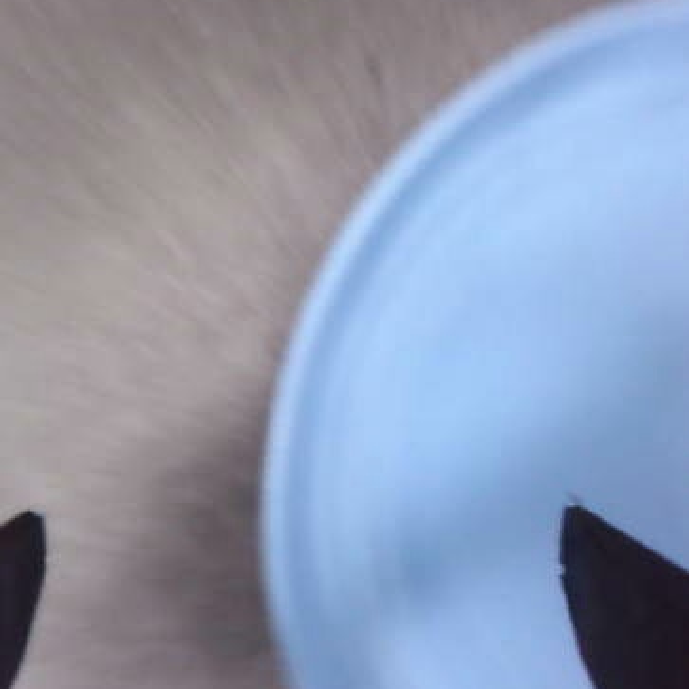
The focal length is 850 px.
the plate at (593, 259) fingertip range:
4 inches
